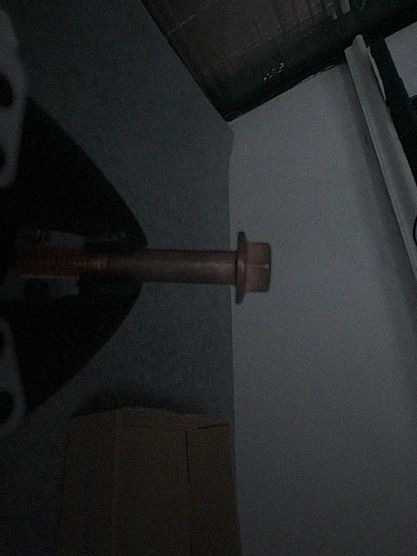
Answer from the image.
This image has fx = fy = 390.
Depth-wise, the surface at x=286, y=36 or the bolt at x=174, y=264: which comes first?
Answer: bolt at x=174, y=264
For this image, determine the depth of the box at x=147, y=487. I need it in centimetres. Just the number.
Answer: 33.6
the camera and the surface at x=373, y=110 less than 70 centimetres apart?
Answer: Yep
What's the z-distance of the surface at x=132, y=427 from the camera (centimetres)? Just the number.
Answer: 34.0
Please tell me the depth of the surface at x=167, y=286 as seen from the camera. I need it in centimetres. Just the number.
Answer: 44.5
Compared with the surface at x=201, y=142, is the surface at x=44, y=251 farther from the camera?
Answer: Nope
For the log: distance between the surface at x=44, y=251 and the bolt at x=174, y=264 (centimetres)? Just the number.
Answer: 4.1
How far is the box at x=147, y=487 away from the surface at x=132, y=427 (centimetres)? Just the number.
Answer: 5.1
